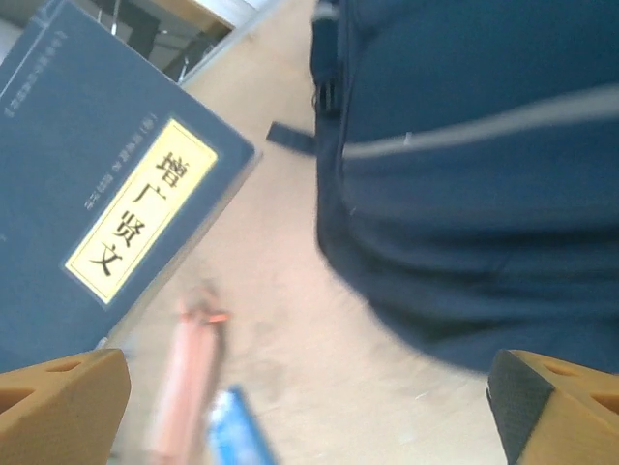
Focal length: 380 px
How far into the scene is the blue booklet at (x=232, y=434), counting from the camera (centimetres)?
43 centimetres
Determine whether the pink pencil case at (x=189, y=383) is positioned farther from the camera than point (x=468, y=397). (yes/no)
yes
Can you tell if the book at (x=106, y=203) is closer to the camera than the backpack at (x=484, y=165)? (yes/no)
yes
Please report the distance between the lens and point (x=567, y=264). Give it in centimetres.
18 centimetres
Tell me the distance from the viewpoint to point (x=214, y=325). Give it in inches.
19 inches
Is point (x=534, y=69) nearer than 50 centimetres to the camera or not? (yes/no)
yes
